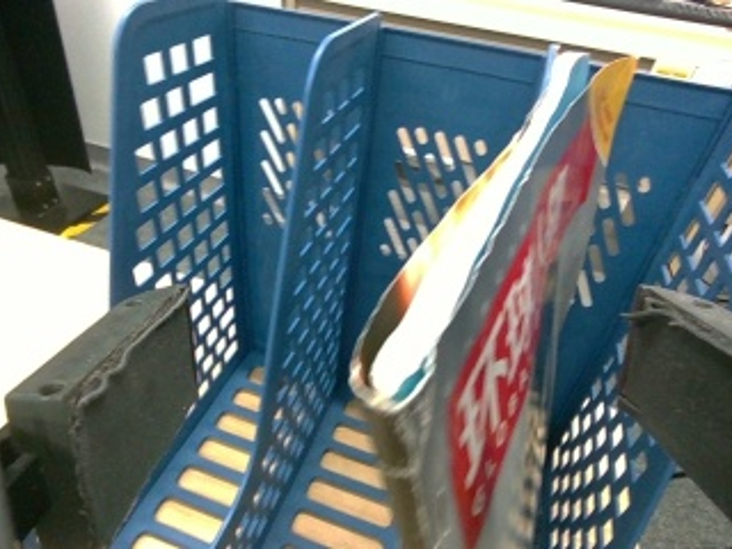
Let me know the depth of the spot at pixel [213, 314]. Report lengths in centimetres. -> 36.0
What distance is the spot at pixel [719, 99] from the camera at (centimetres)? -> 21.6
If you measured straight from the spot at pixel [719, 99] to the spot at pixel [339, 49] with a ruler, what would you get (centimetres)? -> 16.7
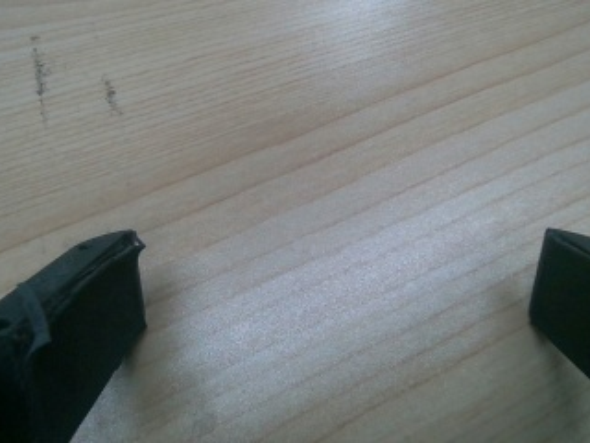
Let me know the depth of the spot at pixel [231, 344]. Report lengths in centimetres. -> 9.6
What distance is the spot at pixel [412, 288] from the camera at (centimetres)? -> 10.3
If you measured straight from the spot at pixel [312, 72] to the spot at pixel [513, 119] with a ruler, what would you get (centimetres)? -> 6.6
